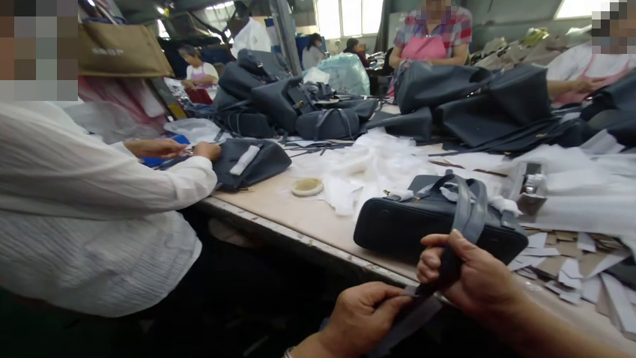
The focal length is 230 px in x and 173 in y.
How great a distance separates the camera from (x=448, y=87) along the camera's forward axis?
34.38 inches

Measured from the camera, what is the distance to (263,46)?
1.73 m

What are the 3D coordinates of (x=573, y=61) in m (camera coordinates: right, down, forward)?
(1.363, -0.823, 1.217)

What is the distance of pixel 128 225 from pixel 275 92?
2.940 ft

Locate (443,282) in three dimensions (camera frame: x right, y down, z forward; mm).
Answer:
(154, 168, 252)

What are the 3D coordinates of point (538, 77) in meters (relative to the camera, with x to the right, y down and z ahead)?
(0.668, -0.404, 0.694)

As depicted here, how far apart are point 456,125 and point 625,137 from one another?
0.48m

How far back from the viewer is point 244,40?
173.6 centimetres

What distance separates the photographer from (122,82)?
1.16 meters

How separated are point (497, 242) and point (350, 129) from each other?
2.789ft

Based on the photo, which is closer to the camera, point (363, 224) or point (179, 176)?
point (363, 224)

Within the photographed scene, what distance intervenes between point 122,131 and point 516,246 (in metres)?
1.43

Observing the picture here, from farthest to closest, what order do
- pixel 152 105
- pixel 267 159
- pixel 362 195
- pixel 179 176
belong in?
pixel 152 105 > pixel 267 159 > pixel 362 195 > pixel 179 176

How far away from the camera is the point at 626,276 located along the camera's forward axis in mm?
318

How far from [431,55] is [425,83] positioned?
870 mm

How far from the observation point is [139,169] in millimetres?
453

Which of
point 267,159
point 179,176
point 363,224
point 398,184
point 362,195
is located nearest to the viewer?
point 363,224

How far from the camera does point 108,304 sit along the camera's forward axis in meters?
0.48

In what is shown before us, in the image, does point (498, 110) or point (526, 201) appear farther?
point (498, 110)

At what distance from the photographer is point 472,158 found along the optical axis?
74.8 cm

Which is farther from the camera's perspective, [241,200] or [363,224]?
[241,200]

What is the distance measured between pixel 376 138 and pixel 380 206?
2.101ft

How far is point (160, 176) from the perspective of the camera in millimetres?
484
